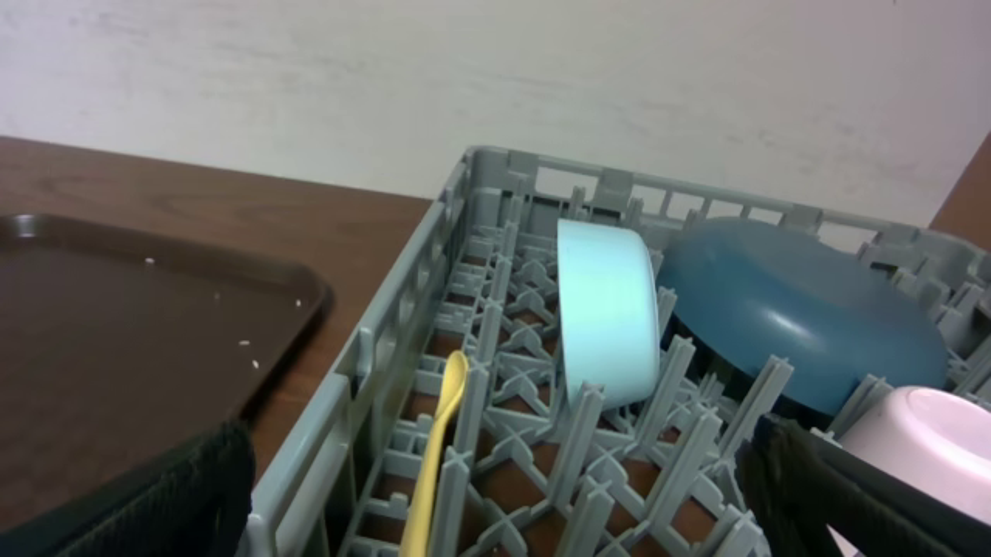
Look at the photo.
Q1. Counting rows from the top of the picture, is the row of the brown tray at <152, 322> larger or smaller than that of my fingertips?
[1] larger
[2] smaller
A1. [2] smaller

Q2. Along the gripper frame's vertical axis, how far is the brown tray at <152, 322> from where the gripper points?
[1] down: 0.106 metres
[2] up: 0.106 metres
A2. [1] down: 0.106 metres

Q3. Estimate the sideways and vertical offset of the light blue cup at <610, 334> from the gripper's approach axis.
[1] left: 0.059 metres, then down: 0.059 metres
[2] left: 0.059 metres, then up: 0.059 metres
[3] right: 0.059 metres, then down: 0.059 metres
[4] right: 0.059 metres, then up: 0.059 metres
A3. [3] right: 0.059 metres, then down: 0.059 metres

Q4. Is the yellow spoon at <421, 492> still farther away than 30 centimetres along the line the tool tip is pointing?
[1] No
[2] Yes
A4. [1] No

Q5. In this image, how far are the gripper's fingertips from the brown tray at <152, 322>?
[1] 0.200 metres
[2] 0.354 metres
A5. [2] 0.354 metres

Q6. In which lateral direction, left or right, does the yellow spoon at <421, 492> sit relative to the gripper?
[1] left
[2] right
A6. [1] left

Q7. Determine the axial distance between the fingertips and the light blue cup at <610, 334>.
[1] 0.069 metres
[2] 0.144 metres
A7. [2] 0.144 metres

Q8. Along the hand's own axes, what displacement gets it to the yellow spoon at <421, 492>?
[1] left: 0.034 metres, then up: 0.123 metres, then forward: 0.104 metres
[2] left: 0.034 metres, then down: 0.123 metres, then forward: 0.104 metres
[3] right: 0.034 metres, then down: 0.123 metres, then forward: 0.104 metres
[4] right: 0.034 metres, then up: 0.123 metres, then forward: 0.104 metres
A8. [2] left: 0.034 metres, then down: 0.123 metres, then forward: 0.104 metres

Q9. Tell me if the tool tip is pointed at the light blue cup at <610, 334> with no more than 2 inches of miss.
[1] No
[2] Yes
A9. [1] No

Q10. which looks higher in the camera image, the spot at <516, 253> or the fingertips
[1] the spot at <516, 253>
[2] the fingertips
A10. [1] the spot at <516, 253>

